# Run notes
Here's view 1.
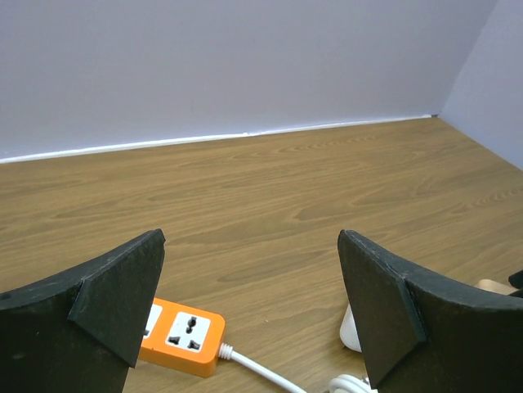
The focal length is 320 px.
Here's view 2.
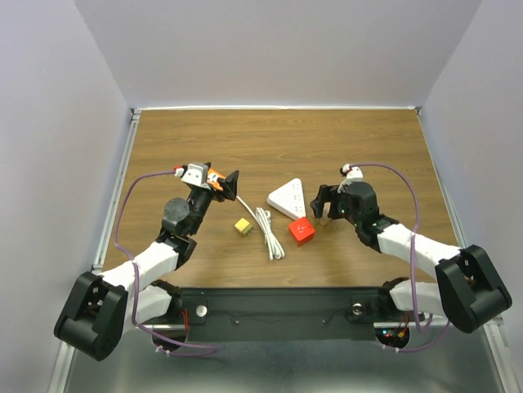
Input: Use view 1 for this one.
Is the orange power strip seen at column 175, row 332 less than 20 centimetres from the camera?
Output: No.
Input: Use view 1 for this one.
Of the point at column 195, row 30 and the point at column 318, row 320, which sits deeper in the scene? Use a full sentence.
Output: Of the two, the point at column 195, row 30 and the point at column 318, row 320, the farther is the point at column 195, row 30.
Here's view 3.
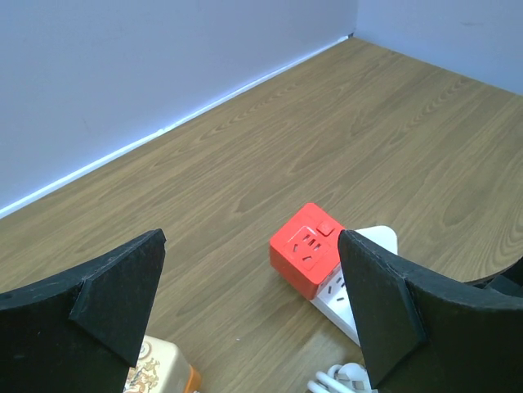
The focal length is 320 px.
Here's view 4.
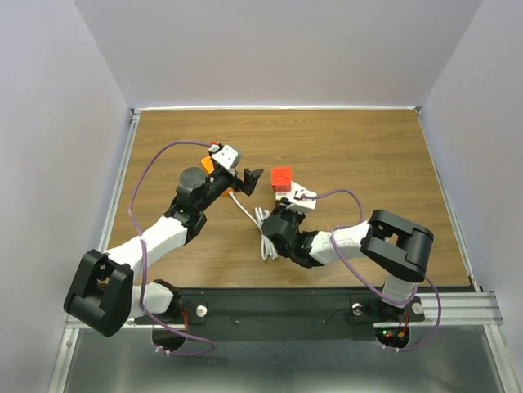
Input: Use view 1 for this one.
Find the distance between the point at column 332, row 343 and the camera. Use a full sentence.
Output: The camera sees the point at column 332, row 343 at a depth of 33.9 centimetres.
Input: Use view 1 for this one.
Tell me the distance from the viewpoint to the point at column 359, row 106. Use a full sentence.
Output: The camera is separated from the point at column 359, row 106 by 74.0 centimetres.
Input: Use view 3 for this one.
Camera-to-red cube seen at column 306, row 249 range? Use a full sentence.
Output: Seen from the camera, the red cube seen at column 306, row 249 lies at a depth of 28.7 centimetres.
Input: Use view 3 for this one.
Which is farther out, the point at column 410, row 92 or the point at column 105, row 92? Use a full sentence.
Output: Of the point at column 410, row 92 and the point at column 105, row 92, the more distant from the viewpoint is the point at column 410, row 92.
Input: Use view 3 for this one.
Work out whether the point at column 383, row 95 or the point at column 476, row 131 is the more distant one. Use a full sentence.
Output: Of the point at column 383, row 95 and the point at column 476, row 131, the camera is farther from the point at column 383, row 95.
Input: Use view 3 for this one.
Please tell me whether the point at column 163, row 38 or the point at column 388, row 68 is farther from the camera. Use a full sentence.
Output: Of the pair the point at column 163, row 38 and the point at column 388, row 68, the one farther out is the point at column 388, row 68.
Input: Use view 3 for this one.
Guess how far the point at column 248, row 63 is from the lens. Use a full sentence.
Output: The camera sees the point at column 248, row 63 at a depth of 64.9 centimetres.
